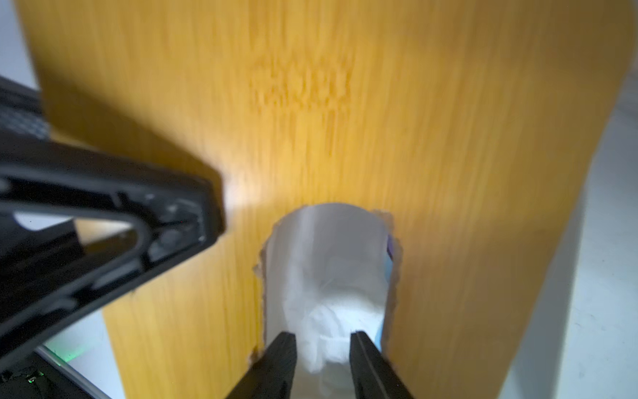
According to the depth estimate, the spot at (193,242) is 7.6 cm from the camera.
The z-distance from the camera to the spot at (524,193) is 7.6 cm.
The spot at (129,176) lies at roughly 6.4 cm from the camera.
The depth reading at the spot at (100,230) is 6.7 cm.
